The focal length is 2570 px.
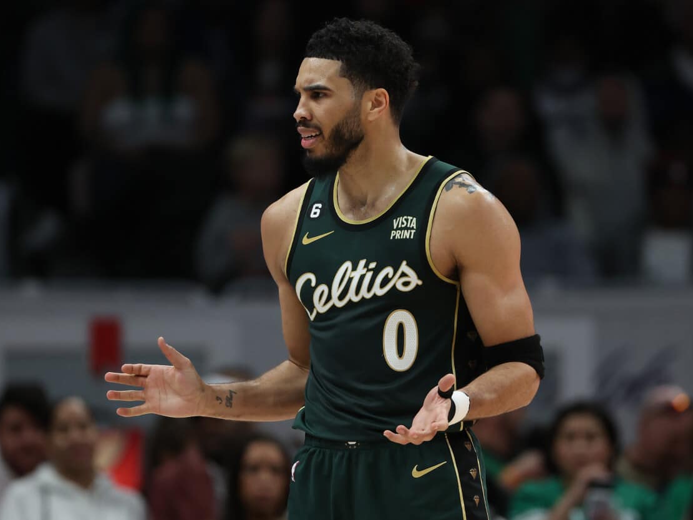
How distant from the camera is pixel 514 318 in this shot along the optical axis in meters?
7.92

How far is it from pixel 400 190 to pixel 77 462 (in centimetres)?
664

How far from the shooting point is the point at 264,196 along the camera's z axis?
20484 millimetres

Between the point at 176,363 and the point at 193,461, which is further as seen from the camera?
the point at 193,461

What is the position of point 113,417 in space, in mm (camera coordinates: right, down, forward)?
(-1568, 1056, 17249)

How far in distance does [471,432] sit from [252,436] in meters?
6.35

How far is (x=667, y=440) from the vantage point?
1692 centimetres

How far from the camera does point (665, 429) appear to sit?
16985mm

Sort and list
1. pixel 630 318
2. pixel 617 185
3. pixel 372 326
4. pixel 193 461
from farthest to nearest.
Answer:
pixel 617 185 → pixel 630 318 → pixel 193 461 → pixel 372 326

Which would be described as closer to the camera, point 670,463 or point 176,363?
point 176,363

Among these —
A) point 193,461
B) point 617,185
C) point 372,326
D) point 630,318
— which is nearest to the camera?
point 372,326

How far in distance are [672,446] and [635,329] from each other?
1697 millimetres

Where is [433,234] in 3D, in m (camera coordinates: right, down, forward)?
(0.27, -0.08, 8.01)

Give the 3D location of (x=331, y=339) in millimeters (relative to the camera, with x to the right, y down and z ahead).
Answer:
(-48, 253, 8211)

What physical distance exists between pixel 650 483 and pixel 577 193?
605cm

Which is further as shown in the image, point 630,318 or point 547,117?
point 547,117

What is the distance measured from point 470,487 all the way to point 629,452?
9.10 m

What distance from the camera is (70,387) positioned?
685 inches

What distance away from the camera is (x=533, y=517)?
49.9 ft

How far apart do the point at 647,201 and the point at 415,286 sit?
1404cm

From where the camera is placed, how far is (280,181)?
20.8 m

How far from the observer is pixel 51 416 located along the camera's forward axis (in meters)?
15.1

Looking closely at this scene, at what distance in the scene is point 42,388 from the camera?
15515 millimetres
